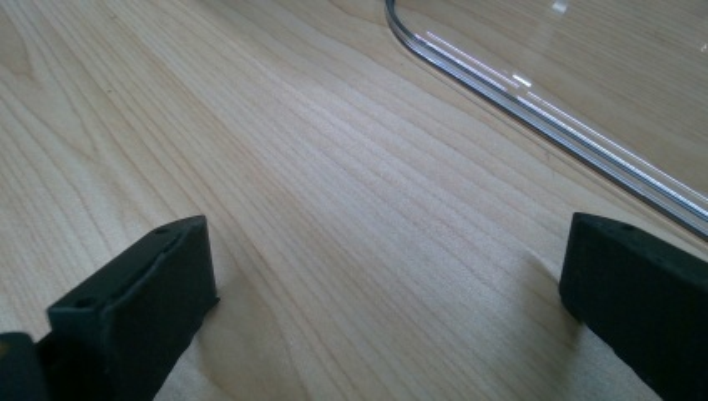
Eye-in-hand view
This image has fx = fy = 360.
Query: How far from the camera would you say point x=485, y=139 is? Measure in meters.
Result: ~0.119 meters
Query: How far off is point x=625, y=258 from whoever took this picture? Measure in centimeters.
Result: ~6.5 centimeters
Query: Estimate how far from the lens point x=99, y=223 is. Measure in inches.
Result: ~4.2 inches
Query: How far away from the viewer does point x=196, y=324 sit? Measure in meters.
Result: ~0.078 meters
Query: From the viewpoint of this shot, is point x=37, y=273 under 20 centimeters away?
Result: Yes
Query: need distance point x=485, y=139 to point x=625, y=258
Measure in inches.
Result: ~2.4 inches
